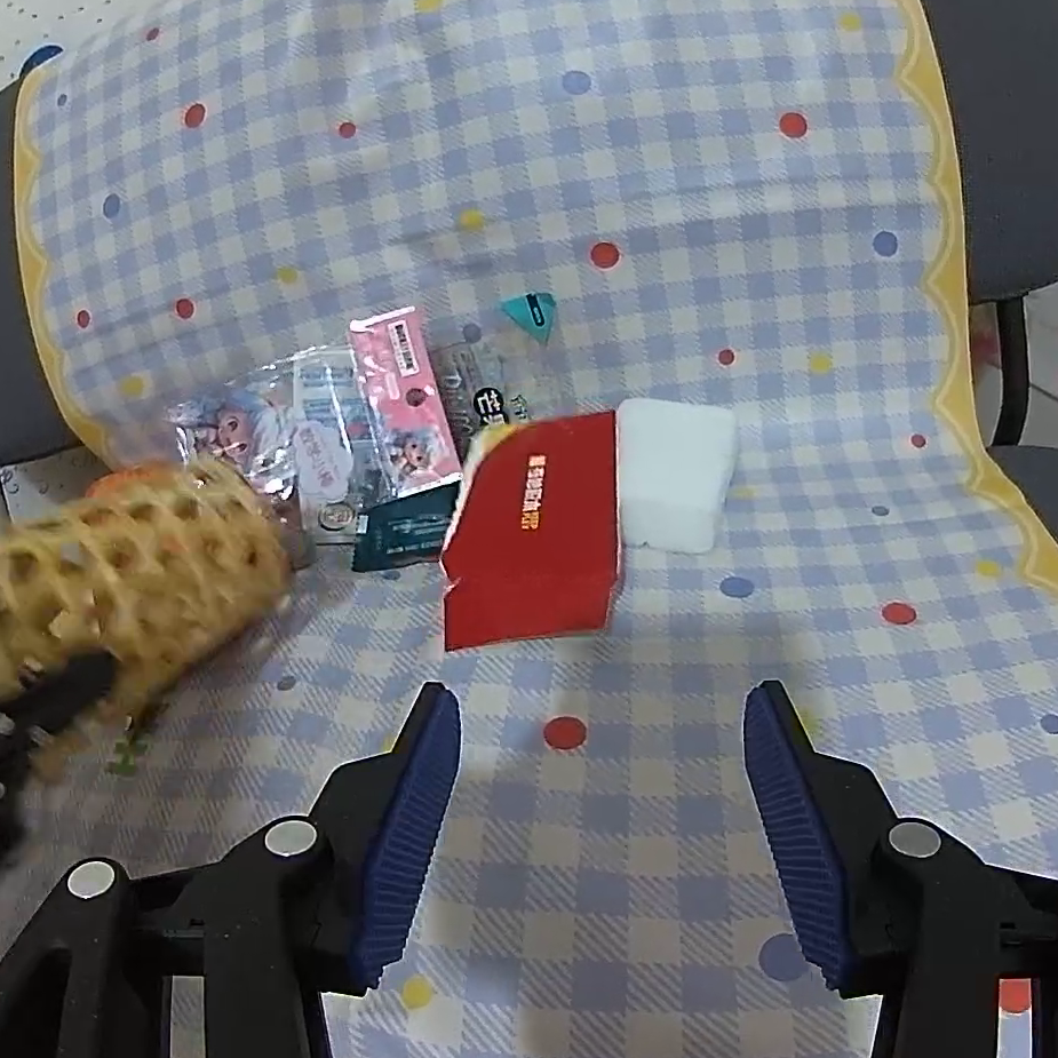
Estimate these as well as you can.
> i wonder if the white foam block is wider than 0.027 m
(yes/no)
Yes
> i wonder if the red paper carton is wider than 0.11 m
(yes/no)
No
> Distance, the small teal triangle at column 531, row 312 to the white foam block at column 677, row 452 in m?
0.116
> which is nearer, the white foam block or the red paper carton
red paper carton
